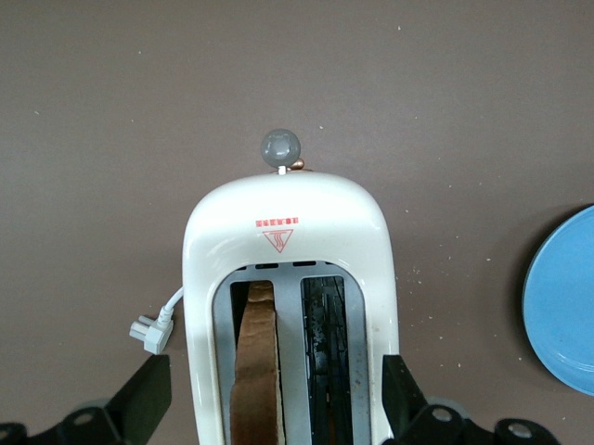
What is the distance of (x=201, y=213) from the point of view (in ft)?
0.679

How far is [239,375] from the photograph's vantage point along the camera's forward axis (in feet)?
0.536

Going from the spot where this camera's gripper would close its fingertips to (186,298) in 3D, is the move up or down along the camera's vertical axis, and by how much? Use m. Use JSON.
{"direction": "up", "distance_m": 0.019}

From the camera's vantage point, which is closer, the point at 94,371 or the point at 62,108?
the point at 62,108

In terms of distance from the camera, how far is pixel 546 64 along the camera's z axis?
34.4 centimetres

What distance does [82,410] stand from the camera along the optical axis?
4.19 inches

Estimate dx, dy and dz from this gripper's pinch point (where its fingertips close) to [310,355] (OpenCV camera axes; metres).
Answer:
(0.017, 0.020, 0.065)

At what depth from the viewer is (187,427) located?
0.389 m

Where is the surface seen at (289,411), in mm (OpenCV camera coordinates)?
(-7, 113, 218)

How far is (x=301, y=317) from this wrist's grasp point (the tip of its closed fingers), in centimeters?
5.0

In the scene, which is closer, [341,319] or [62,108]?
[341,319]

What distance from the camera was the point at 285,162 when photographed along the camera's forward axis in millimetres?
216

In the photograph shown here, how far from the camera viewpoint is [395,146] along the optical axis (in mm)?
356

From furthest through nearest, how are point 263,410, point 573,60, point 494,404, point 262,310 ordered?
point 494,404 → point 573,60 → point 262,310 → point 263,410

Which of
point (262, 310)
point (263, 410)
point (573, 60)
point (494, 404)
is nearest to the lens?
point (263, 410)

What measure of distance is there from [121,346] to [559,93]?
1.692ft

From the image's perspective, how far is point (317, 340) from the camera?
238 millimetres

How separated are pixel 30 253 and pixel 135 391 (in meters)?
0.347

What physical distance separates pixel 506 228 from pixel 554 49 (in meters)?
0.177

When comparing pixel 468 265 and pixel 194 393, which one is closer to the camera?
pixel 194 393

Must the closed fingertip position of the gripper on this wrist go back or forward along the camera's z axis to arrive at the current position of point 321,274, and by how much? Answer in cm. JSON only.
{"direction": "forward", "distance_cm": 4.4}

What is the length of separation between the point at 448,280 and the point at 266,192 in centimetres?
24.8

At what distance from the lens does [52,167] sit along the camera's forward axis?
36.8 cm

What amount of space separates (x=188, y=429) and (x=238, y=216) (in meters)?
0.307

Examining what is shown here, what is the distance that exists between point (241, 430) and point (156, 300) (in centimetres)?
26.6

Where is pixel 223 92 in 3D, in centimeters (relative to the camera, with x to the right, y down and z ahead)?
(-7.6, -13.3, 35.6)

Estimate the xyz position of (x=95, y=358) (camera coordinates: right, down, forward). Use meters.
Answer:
(-0.222, 0.143, 0.387)
